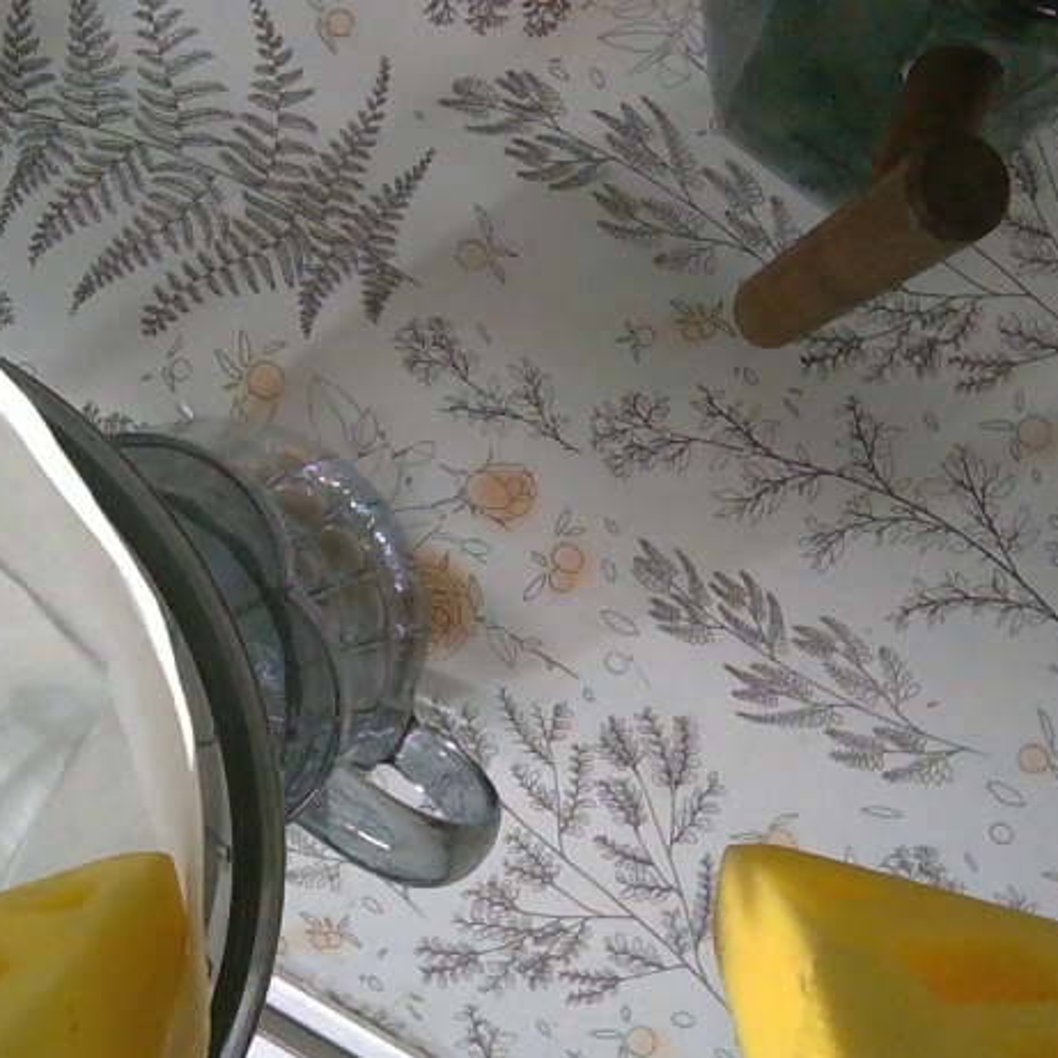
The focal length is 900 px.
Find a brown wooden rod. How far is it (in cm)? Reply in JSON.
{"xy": [944, 196], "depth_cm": 15.0}
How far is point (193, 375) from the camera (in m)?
0.25
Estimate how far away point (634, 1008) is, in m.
0.26
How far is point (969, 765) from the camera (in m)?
0.25
